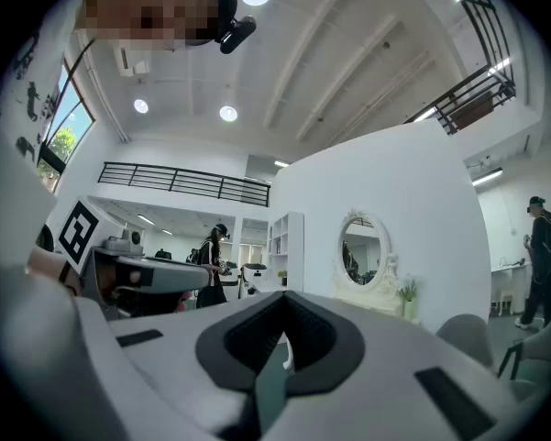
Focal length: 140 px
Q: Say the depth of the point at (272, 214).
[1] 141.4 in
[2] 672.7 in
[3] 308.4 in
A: 1
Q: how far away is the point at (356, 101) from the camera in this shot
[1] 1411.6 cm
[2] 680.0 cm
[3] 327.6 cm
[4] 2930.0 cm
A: 3
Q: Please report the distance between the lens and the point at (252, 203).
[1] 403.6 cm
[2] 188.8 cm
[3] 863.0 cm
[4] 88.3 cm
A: 1
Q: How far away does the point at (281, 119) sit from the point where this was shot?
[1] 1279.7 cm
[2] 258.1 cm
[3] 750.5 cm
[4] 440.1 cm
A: 4
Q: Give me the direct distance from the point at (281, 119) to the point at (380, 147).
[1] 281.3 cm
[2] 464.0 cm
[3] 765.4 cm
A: 2
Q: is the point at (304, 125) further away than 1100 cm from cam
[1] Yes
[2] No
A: 2
